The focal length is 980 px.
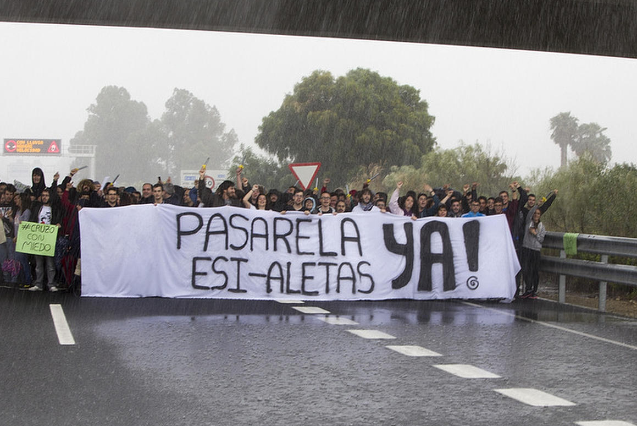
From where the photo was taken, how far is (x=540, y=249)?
14.9m

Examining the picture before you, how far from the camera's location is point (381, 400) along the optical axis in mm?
6639

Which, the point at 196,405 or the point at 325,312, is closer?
the point at 196,405

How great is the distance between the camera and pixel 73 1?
15.7 metres

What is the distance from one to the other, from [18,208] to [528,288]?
321 inches

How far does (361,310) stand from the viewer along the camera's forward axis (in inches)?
492

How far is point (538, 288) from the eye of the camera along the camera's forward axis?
16653 mm

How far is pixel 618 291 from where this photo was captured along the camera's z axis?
1584 cm

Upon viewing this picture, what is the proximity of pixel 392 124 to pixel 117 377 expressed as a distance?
214 feet

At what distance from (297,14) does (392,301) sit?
17.5ft

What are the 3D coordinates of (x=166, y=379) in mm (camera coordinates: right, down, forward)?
(-1127, 1235, 7297)

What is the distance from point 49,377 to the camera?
7.28 m

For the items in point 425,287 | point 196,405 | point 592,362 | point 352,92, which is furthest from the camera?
point 352,92

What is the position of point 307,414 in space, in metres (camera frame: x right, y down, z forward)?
(-0.07, 1.27, 6.18)

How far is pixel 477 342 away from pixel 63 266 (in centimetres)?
741

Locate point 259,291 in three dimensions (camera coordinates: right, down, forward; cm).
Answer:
(-84, 110, 1384)

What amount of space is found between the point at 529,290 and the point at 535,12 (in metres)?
4.65

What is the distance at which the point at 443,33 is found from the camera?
17.8m

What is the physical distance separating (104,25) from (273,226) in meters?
5.56

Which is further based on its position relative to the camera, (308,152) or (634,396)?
(308,152)

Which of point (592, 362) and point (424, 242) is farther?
point (424, 242)

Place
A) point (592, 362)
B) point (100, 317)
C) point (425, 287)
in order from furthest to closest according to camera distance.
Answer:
point (425, 287) > point (100, 317) > point (592, 362)

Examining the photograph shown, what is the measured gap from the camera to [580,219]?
21882 mm
